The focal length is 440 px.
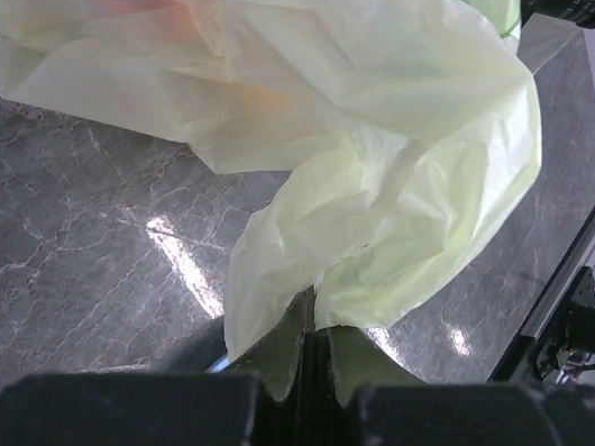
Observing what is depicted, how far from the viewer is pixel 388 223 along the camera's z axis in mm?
113

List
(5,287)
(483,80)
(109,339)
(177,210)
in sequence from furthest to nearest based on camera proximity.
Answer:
1. (177,210)
2. (109,339)
3. (5,287)
4. (483,80)

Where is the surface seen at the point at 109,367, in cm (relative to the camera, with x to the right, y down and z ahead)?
(-10.4, 8.0, 24.6)

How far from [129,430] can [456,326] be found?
17.85 inches

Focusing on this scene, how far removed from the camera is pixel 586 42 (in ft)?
2.031

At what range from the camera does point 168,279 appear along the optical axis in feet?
0.868

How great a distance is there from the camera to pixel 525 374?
527 millimetres

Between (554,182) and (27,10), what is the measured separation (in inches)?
23.04

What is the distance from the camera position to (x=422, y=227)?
11.0 cm

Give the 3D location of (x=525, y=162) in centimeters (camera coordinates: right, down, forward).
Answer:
(5.7, -1.5, 10.7)

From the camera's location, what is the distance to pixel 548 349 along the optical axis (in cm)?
55.1

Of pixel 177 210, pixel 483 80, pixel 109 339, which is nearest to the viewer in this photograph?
pixel 483 80

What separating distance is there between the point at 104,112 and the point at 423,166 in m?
0.182

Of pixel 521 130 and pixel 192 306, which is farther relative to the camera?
pixel 192 306

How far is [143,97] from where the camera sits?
0.220m

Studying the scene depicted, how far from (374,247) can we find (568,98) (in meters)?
0.614

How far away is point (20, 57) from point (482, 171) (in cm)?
21.9

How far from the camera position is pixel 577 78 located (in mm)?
601

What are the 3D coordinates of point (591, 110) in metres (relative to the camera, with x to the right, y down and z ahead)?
(0.437, -0.168, 0.633)

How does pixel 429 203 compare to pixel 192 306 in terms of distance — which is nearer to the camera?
pixel 429 203

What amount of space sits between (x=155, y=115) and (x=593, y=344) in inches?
23.48

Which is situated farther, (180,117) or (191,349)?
(191,349)

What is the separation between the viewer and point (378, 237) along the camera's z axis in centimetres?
11.4
